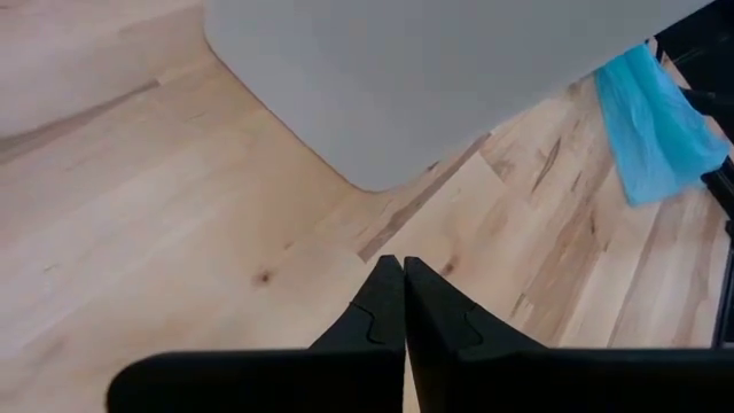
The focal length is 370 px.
| nearer item, pixel (210, 77) vs pixel (198, 277) | Pixel (198, 277). |
| nearer item, pixel (699, 262) vs pixel (168, 269) | Pixel (168, 269). |
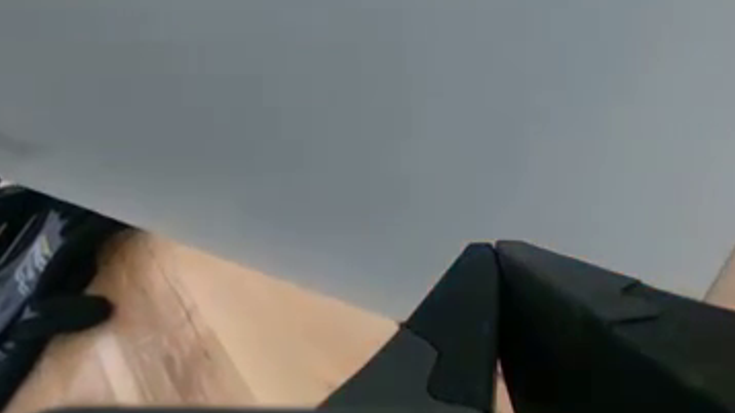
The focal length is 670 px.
| nearer item, pixel (230, 266) vs pixel (543, 272) | Pixel (543, 272). |
| nearer item, pixel (81, 107) vs pixel (694, 350) | Pixel (694, 350). |
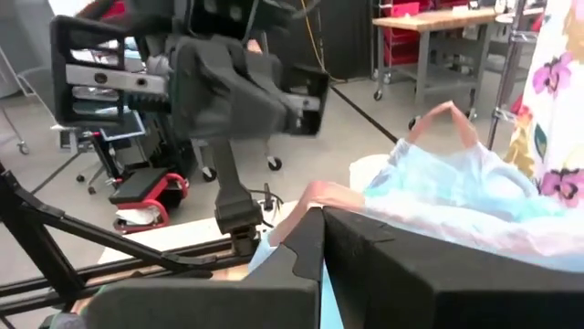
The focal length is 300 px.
| nearer item, pixel (387, 56) vs pixel (259, 183) | Pixel (259, 183). |
| nearer item, pixel (74, 165) vs pixel (370, 48) | Pixel (74, 165). |
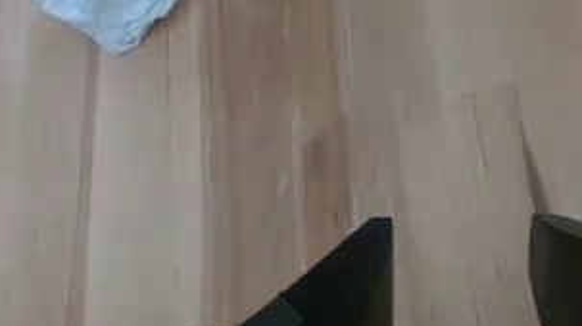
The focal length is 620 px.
| nearer item, pixel (506, 117) vs pixel (258, 127) | Pixel (506, 117). |
